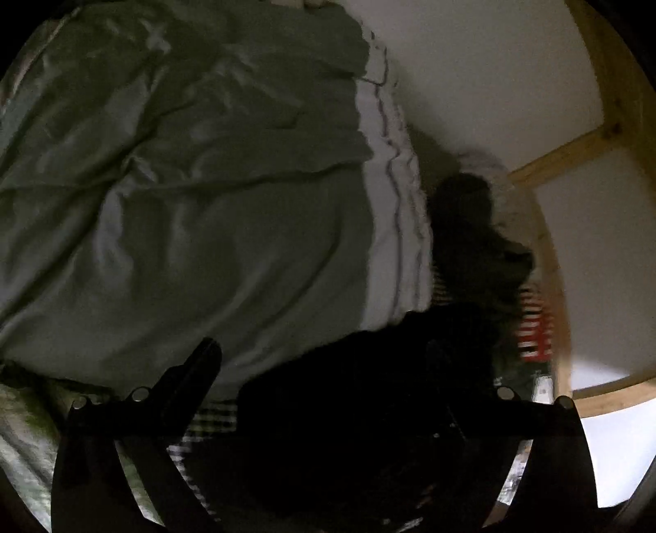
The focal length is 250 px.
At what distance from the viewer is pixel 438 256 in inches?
23.11

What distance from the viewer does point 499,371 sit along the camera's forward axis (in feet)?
1.994

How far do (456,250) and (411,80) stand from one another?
0.573m

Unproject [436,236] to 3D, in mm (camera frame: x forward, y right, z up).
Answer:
(609, 293, 91)

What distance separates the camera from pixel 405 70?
574mm

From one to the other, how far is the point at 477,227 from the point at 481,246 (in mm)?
59

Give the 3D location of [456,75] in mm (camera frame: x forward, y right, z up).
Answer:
(555, 437, 653)

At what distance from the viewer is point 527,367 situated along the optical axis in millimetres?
639

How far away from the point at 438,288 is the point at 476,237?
206mm

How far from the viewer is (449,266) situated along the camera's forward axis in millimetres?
576

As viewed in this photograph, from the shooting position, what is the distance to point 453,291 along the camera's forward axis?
56.3 centimetres

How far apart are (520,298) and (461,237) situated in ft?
0.988

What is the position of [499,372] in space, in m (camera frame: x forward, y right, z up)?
(0.608, 0.558, -0.325)

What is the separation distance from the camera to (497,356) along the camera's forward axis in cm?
60.9

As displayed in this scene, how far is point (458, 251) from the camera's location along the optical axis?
587 millimetres

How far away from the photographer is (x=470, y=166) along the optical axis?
82.8cm
